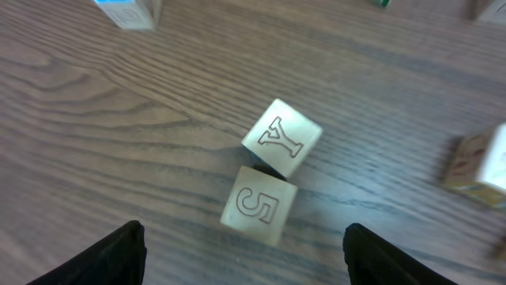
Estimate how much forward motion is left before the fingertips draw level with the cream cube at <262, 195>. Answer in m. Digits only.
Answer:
0.032
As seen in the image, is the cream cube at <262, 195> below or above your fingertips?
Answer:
above
